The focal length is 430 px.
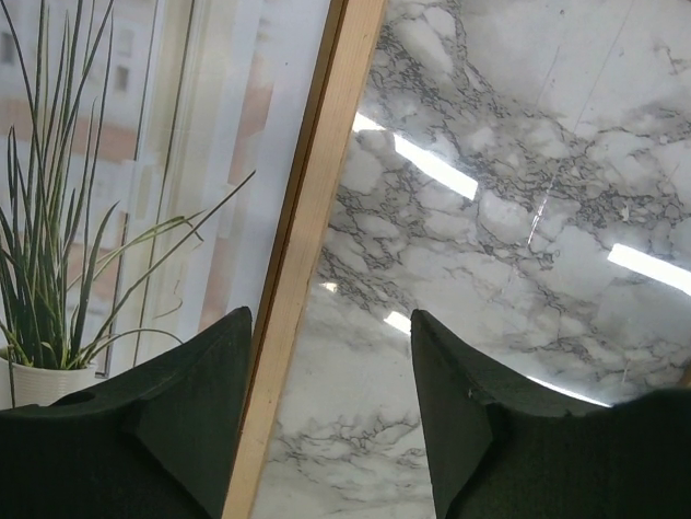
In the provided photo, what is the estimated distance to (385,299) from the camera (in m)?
0.247

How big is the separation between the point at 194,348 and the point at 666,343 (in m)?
0.336

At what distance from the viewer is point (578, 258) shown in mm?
265

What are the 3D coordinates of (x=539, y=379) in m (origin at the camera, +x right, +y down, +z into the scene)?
(0.133, 0.082, 0.289)

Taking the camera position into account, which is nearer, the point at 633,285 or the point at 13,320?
the point at 13,320

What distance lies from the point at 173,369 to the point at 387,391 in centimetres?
19.5

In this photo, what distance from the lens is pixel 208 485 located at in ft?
0.335

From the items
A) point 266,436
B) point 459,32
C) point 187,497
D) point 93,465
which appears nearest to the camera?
point 93,465

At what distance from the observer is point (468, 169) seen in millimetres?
233

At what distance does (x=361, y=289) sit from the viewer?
0.242 metres

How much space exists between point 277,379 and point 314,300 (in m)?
0.047

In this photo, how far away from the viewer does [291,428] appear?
0.260 m

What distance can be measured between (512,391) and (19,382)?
24.2 cm

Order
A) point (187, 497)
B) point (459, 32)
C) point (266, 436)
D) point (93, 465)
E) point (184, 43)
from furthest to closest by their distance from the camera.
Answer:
point (266, 436)
point (459, 32)
point (184, 43)
point (187, 497)
point (93, 465)

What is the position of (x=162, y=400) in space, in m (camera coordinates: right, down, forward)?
(-0.034, 0.026, 0.078)

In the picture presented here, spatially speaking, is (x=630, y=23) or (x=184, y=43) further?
(x=630, y=23)

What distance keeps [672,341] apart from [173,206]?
345 mm

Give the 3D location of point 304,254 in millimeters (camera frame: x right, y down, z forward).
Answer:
(-21, -2, 220)

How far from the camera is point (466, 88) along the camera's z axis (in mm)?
220

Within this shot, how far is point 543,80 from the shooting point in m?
0.227

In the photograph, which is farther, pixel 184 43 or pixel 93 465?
pixel 184 43

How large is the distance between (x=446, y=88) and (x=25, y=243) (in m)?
0.215

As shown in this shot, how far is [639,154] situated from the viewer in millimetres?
252
